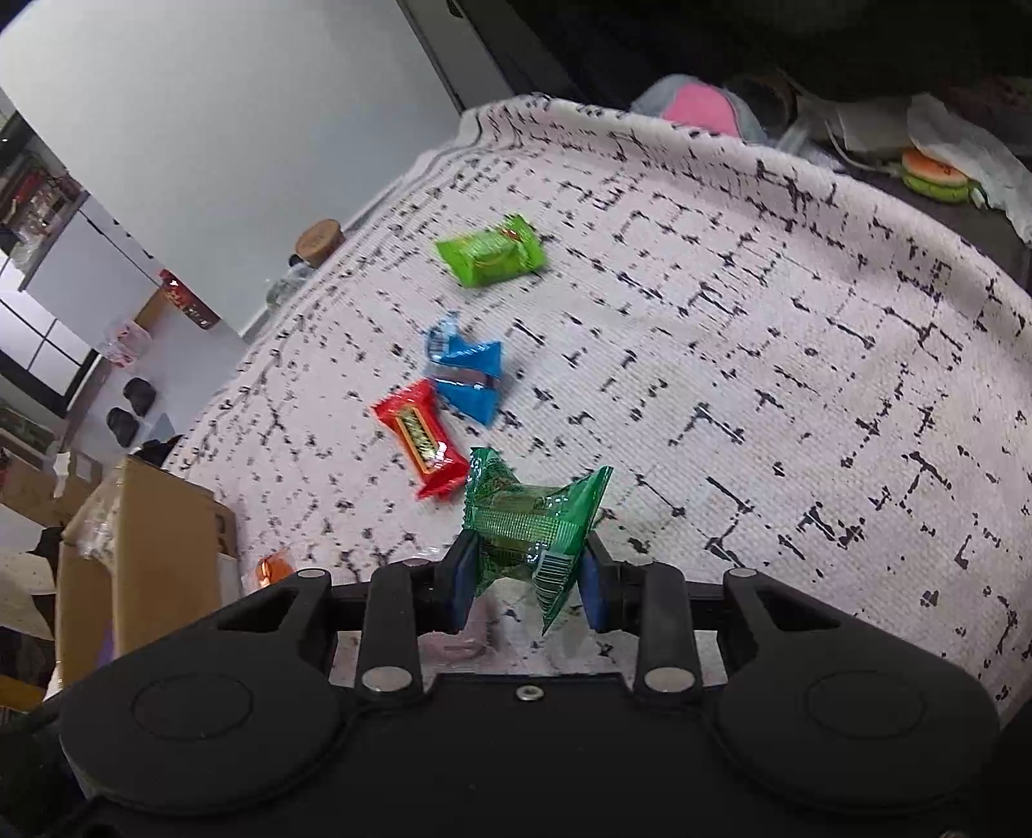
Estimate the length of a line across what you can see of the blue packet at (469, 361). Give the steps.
Physical span ≈ 3.4 cm
Edges: (444, 398), (483, 342)
Span in the image = √((483 - 444)² + (398 - 342)²) = 68 px
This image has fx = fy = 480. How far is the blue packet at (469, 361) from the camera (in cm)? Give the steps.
Distance from the camera = focal length · physical span / span in the image = 480 · 3.4 / 68 = 24.0 cm
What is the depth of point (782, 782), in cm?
3.4
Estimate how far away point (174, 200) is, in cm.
86.0
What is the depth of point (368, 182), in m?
1.19
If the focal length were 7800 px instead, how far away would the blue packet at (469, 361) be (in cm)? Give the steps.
Distance from the camera = focal length · physical span / span in the image = 7800 · 3.4 / 68 = 390.0 cm
